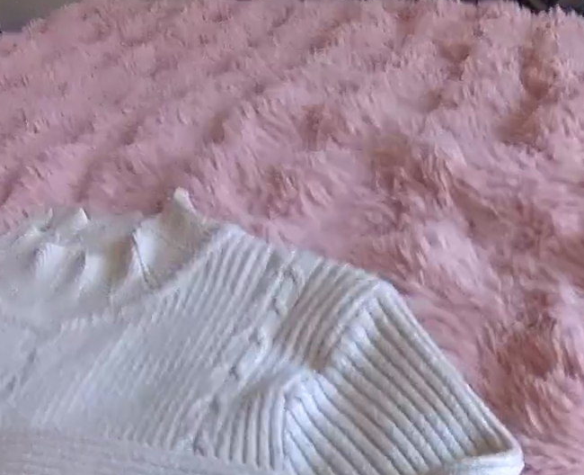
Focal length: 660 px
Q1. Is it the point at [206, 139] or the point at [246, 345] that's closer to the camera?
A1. point at [246, 345]

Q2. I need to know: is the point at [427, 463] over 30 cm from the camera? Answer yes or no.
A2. No

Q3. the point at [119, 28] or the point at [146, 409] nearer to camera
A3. point at [146, 409]

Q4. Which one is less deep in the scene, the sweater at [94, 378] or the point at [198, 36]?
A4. sweater at [94, 378]

